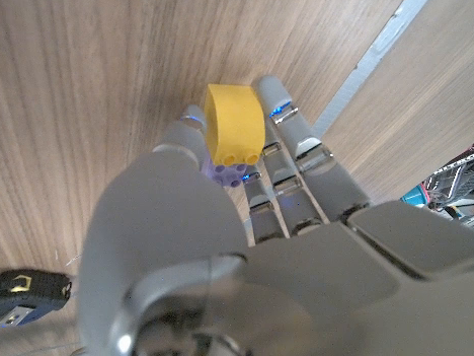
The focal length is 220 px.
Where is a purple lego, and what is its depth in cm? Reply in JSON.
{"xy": [227, 174], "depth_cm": 16.7}
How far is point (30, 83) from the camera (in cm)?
12.1
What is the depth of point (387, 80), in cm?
18.4
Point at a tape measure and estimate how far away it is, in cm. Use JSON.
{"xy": [22, 293], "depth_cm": 22.6}
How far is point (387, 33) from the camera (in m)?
0.154
